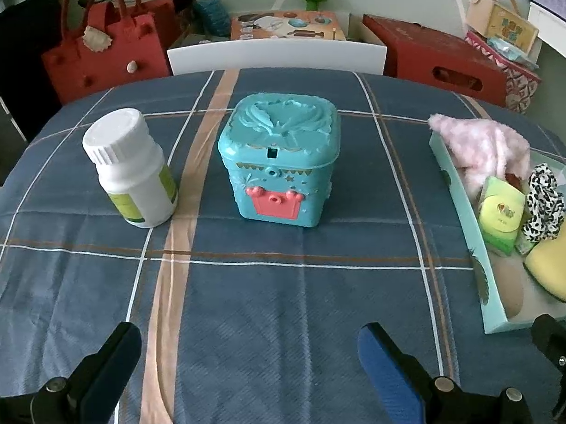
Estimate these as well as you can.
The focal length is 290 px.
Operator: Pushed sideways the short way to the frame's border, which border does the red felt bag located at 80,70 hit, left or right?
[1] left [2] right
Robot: 1
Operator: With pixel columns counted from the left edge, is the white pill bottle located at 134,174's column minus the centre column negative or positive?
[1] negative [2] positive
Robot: 1
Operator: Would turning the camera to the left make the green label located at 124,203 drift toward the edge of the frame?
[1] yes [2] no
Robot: 2
